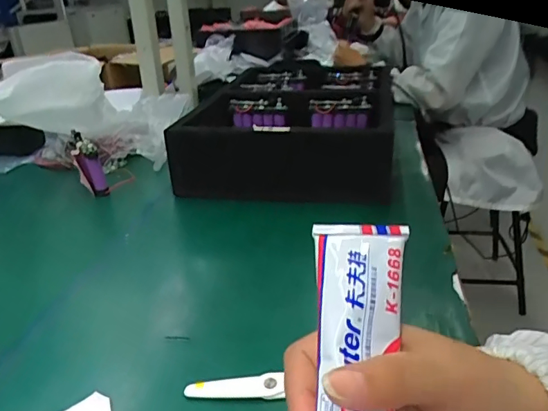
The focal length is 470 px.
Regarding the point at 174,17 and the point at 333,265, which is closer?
the point at 333,265

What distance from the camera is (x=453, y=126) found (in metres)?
1.379

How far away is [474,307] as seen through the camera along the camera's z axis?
5.130 feet

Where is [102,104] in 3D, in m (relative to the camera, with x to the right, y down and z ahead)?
(-0.299, -0.177, 0.815)

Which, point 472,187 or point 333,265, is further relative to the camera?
point 472,187

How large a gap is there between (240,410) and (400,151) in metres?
0.665

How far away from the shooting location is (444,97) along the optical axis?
1.268 meters

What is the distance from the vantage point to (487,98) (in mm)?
1343

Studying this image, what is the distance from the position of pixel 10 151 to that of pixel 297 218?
72.3cm

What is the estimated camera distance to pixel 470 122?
135.1 cm

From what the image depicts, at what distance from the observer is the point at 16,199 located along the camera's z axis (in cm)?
95.0

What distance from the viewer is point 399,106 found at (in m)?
1.233

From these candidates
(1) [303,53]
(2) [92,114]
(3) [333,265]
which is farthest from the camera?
(1) [303,53]

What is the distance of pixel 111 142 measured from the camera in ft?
2.911

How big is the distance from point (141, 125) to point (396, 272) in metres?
0.791

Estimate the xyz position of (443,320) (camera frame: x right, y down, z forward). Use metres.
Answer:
(0.172, 0.116, 0.472)

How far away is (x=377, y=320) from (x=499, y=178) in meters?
1.279

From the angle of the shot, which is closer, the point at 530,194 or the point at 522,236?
the point at 530,194

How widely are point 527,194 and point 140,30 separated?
44.05 inches

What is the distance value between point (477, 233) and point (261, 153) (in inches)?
52.94

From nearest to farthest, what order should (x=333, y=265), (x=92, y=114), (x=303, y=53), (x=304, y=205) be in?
1. (x=333, y=265)
2. (x=304, y=205)
3. (x=92, y=114)
4. (x=303, y=53)

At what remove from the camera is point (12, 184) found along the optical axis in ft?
3.086

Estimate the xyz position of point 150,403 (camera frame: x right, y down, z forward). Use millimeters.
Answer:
(-106, 170, 400)
